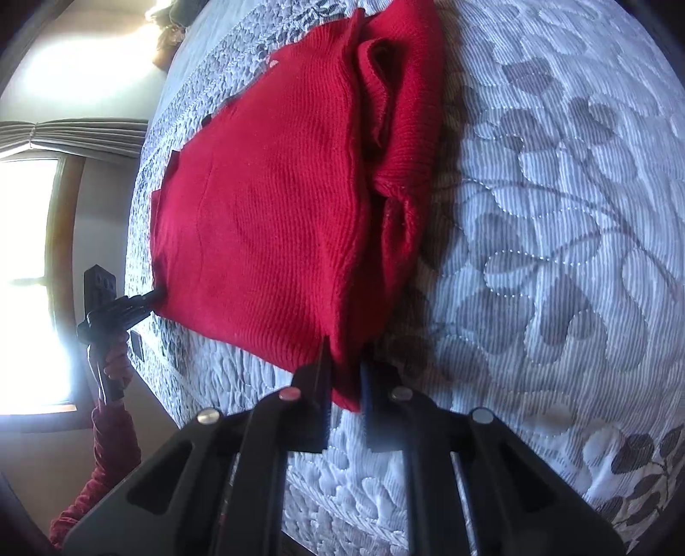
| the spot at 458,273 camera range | 0.10 meters |
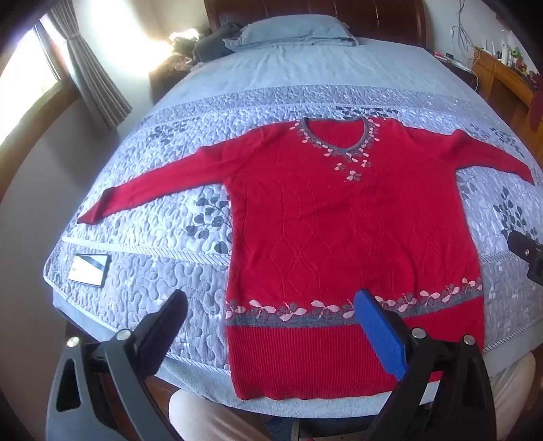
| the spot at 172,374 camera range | 0.23 meters |
